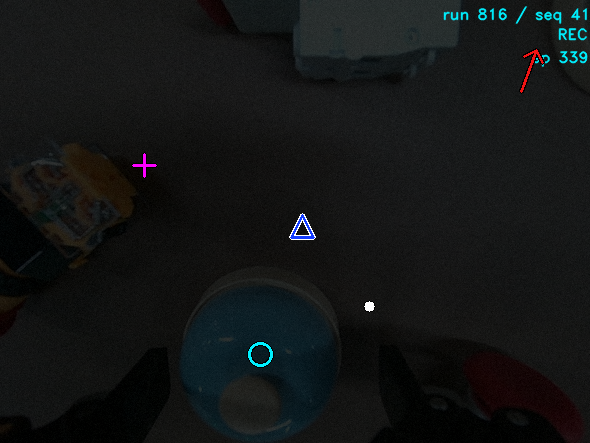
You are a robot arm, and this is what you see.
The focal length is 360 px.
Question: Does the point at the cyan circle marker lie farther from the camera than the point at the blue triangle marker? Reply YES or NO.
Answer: NO

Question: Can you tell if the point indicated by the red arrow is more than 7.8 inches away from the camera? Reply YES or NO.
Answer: NO

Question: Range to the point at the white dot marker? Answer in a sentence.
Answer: From the viewpoint of this photo, the point at the white dot marker is 5.8 inches away.

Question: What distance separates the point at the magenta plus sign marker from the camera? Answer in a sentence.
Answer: The point at the magenta plus sign marker has a depth from the camera of 5.4 inches.

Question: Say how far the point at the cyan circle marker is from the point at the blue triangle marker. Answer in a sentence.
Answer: The segment joining the point at the cyan circle marker and the point at the blue triangle marker has a length of 2.0 inches.

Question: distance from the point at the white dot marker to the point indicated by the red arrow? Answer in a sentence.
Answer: Measured point to point, the point at the white dot marker and the point indicated by the red arrow are 4.5 inches apart.

